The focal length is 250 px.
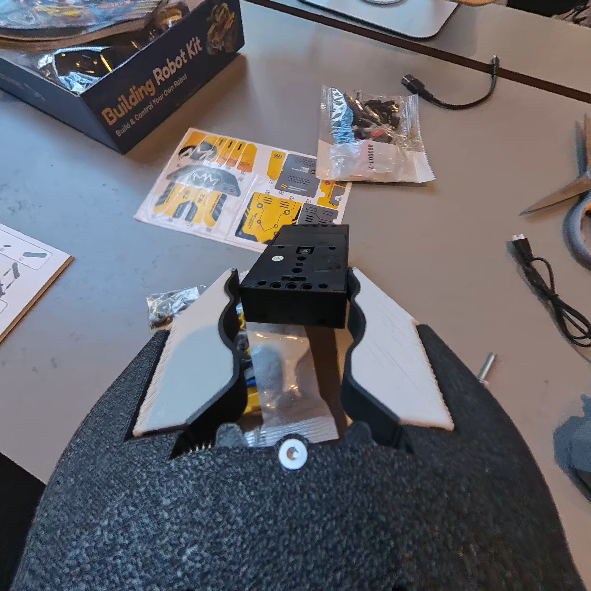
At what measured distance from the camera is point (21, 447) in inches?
6.69

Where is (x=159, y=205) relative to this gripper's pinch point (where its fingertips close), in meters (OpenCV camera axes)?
(-0.132, -0.074, 0.090)

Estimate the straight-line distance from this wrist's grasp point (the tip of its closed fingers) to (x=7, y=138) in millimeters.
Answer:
368

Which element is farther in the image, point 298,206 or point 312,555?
point 298,206

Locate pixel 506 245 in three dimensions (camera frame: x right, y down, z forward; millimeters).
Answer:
(197, -47, 231)

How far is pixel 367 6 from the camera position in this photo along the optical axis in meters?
0.36

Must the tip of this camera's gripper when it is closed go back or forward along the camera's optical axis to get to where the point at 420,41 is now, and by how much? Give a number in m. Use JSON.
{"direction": "forward", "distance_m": 0.190}

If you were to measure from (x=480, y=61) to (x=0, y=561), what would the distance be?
2.420 ft

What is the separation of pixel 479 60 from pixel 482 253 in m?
0.30

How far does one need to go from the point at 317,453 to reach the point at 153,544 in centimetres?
3.1

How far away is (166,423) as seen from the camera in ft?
0.20

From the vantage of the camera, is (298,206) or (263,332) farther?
(298,206)

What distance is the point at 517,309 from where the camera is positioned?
8.25 inches

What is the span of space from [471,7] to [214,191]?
0.49 meters

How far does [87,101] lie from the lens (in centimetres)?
21.4

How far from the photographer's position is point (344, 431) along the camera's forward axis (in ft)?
0.58

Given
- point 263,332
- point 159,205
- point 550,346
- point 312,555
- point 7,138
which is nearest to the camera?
point 312,555

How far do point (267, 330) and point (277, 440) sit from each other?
6.5cm

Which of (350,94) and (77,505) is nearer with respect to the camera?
(77,505)

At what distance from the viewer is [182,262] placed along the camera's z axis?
0.22 meters

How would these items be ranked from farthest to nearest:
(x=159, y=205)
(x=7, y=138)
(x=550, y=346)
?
(x=7, y=138) > (x=159, y=205) > (x=550, y=346)

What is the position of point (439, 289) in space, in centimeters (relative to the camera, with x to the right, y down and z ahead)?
(12.5, -0.5, 21.5)

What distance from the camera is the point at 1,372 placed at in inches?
7.33

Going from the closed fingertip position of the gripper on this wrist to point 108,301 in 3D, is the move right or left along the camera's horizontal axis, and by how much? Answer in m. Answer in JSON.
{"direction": "left", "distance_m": 0.156}

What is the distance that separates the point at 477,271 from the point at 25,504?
0.47m

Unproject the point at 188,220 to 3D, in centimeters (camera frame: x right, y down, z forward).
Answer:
(-10.2, -7.2, 23.7)

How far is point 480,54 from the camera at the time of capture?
33.4 cm
